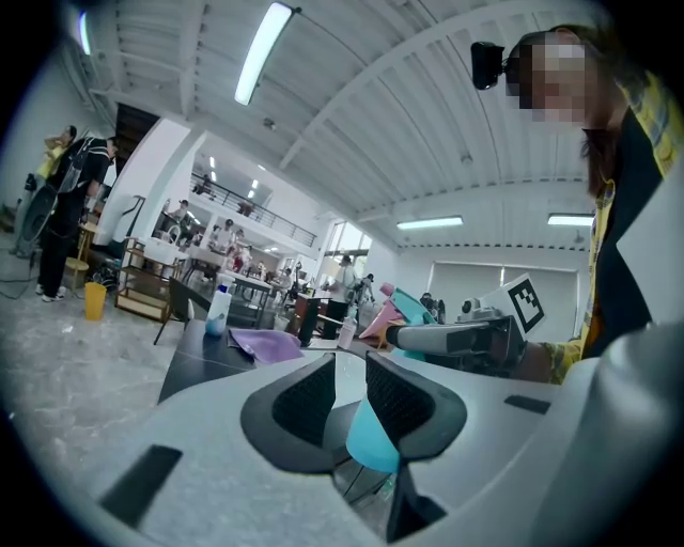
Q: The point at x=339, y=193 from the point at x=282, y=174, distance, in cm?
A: About 117 centimeters.
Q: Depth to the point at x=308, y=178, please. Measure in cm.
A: Approximately 275 centimeters.
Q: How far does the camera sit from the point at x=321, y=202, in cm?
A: About 310 centimeters.
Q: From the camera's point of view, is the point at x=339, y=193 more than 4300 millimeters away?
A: no
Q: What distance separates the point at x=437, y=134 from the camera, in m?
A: It's about 1.31 meters away.
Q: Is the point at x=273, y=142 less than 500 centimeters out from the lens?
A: yes
